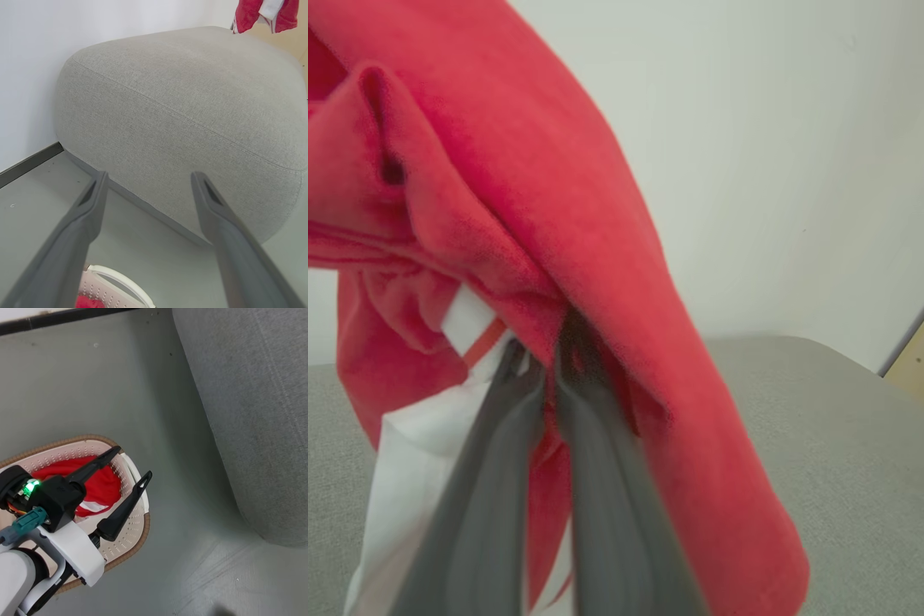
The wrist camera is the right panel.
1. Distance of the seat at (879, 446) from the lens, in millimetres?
Close to 484 millimetres.
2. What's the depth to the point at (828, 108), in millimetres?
Depth: 591 millimetres.
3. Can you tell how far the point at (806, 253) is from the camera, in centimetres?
I'd say 76.8 centimetres.
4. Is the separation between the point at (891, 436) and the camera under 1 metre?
yes
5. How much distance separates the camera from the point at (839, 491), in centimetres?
Close to 39.6 centimetres.
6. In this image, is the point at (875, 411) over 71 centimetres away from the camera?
no
